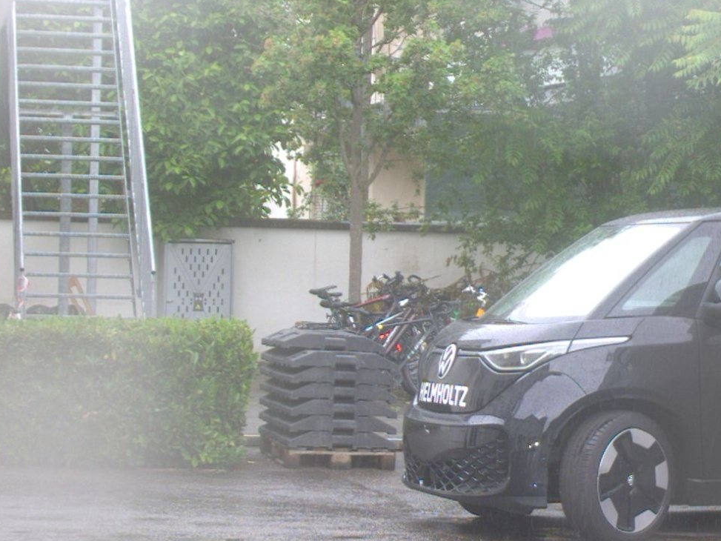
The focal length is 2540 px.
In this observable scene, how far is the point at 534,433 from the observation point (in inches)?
542

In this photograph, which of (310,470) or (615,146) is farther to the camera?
(615,146)

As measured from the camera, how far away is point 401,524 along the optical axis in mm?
14161

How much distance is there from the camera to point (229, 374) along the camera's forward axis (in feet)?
57.7

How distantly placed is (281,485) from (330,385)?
2038mm

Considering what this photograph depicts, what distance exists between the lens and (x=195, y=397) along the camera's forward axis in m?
17.5

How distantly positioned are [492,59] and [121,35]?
4.14 metres

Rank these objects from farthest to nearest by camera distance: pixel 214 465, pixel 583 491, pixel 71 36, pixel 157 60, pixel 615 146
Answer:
1. pixel 71 36
2. pixel 615 146
3. pixel 157 60
4. pixel 214 465
5. pixel 583 491

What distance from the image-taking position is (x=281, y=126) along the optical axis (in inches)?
1196

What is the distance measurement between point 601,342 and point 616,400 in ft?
1.54

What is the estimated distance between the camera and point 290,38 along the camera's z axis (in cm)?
2598

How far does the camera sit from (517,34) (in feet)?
90.9

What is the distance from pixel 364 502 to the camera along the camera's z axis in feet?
51.4

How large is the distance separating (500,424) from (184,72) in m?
16.4

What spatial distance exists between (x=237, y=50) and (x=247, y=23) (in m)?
0.74

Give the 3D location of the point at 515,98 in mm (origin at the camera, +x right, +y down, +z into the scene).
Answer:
(1637, -1808, 26825)

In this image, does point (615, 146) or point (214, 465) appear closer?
point (214, 465)

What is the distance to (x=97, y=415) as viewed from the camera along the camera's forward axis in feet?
57.0

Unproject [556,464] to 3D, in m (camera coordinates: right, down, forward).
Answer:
(1.07, 1.04, 13.76)

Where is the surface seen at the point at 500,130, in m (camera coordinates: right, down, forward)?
(1.51, -1.50, 27.44)

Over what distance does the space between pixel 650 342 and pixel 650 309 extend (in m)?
0.24

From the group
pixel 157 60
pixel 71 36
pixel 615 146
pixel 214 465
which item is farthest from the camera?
pixel 71 36

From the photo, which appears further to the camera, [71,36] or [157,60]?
[71,36]
